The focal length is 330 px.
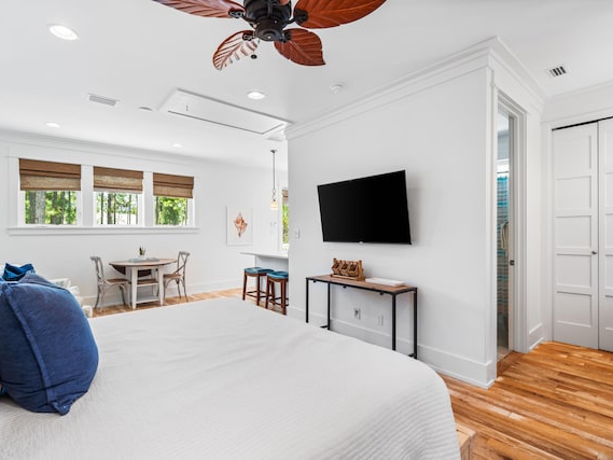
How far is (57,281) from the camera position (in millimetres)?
3898

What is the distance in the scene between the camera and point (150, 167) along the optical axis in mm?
5906

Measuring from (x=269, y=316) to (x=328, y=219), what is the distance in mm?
1882

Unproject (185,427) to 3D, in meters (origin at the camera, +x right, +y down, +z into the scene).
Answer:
(-0.34, 0.55, 0.92)

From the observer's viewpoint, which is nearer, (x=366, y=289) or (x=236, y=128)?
(x=366, y=289)

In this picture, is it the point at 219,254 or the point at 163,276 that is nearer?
the point at 163,276

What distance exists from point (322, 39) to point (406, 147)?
49.0 inches

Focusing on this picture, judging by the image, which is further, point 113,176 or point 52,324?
point 113,176

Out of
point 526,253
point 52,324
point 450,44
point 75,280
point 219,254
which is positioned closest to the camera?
point 52,324

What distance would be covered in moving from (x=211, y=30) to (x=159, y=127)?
250 centimetres

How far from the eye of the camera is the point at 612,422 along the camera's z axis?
7.03 ft

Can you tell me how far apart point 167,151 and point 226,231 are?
195 cm

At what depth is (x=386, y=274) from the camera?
3.33m

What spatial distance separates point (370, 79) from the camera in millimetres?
3042

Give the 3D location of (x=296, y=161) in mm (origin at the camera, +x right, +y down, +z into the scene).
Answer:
(-132, -916, 4378)

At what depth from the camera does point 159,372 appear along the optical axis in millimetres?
1290

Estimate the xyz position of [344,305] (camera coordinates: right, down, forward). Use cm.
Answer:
(43, 86, 377)

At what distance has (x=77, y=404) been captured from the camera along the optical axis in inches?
41.1

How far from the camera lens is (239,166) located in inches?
278

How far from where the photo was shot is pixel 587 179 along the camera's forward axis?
3411 mm

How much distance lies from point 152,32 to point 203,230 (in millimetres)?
4575

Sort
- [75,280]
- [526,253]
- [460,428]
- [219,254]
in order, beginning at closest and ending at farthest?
[460,428] < [526,253] < [75,280] < [219,254]

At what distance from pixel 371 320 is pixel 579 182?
261 centimetres
